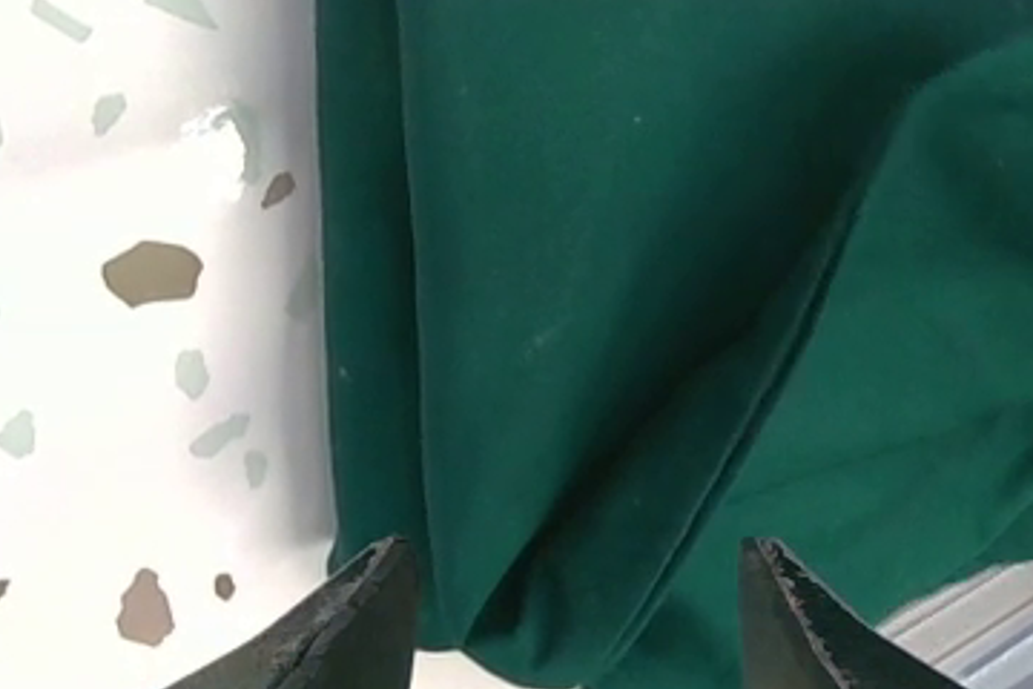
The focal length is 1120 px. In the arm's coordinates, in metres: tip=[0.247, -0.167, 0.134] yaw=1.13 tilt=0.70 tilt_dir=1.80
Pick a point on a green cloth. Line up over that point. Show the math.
Green cloth: pixel (804, 182)
Spot straight below the gripper: (276, 271)
Error right in the image ≈ 0.106 m
Error up in the image ≈ 0.017 m
Image right, in the arm's axes = (cos(yaw), sin(yaw)) = (cos(1.13), sin(1.13)) = (0.427, 0.904)
Image up, in the arm's axes = (-sin(yaw), cos(yaw)) = (-0.904, 0.427)
Move = error right · image right + error up · image up = 0.106 · (0.427, 0.904) + 0.017 · (-0.904, 0.427) = (0.030, 0.103) m
Target = tip + move = (0.247, -0.167) + (0.030, 0.103) = (0.277, -0.064) m
Distance to move = √(0.030² + 0.103²) = 0.107 m
Lined up already (within 0.02 m)? 0.107 ≥ 0.02, so no
